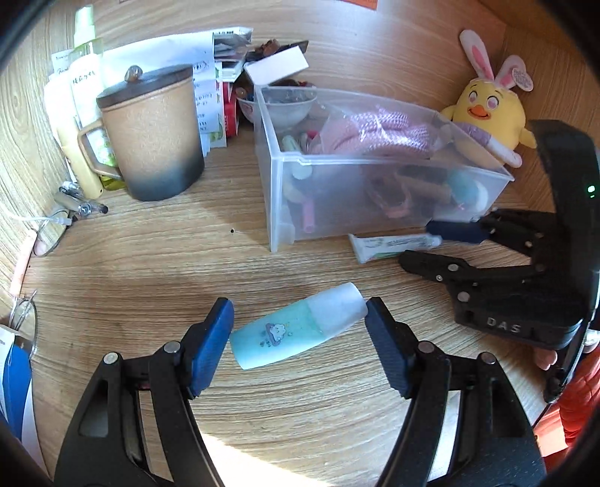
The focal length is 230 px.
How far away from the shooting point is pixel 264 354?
0.099m

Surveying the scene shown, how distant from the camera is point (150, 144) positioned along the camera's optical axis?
0.139 meters

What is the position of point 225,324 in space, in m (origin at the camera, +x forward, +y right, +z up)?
(0.100, -0.035, -0.039)

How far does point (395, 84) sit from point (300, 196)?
35.2 centimetres

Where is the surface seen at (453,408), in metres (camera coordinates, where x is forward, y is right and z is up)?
(0.096, 0.100, -0.108)

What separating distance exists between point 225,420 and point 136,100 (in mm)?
209

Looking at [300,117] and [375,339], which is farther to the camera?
[300,117]

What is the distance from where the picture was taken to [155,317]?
12.4 cm

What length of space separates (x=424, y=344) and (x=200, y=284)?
0.135 m

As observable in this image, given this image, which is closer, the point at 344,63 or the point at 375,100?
the point at 375,100

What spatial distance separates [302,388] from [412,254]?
118 millimetres

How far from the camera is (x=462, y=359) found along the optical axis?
2.53 inches

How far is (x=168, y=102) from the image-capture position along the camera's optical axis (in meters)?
0.127

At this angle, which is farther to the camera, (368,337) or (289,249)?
(289,249)

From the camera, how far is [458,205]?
18.2 centimetres

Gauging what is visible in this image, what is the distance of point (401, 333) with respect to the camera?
8.0 centimetres

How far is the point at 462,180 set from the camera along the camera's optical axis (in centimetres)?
15.1

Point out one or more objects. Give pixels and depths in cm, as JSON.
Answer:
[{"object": "table", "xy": [150, 270], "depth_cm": 14.5}]
